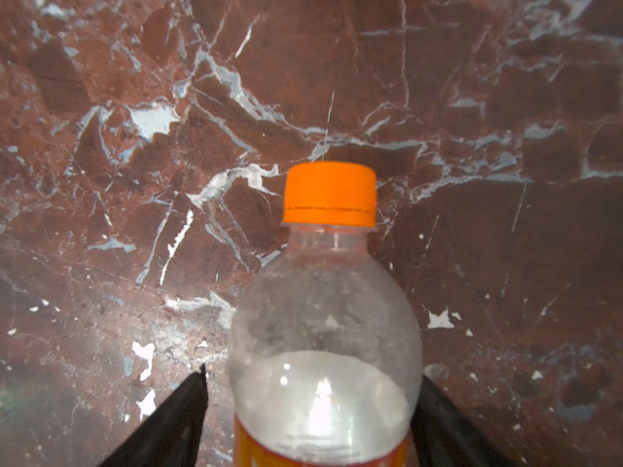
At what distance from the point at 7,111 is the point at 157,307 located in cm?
10.8

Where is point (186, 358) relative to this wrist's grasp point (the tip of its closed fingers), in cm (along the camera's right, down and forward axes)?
(-5.4, 0.3, 2.7)

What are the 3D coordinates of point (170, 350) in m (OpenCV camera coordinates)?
(-0.066, 0.051, 0.120)

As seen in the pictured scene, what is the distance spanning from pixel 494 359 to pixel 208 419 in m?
0.136

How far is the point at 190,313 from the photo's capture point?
120mm

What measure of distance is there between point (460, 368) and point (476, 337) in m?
0.015

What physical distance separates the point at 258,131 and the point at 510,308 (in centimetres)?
13.9

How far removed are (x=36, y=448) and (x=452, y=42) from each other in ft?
0.859

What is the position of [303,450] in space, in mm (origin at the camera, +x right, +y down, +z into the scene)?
(-2, 49, 63)

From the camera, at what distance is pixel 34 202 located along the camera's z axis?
0.117 metres

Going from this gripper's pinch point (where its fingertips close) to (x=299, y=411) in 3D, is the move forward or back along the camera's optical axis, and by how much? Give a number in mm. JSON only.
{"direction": "back", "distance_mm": 28}

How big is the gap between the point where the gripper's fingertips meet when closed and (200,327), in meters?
0.055

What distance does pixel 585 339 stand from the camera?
12.6 centimetres

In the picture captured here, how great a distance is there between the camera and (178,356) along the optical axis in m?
0.120

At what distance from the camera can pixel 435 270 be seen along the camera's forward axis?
123 millimetres

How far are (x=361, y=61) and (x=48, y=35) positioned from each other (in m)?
0.141

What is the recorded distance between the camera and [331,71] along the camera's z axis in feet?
0.390

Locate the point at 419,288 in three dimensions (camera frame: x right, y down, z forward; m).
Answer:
(0.049, 0.024, 0.123)

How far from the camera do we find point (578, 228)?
124mm

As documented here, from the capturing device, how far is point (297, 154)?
11.9cm

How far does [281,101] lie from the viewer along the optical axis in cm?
11.9

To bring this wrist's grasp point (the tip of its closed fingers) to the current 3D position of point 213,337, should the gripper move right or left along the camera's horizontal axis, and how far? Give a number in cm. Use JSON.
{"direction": "left", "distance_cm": 4.1}
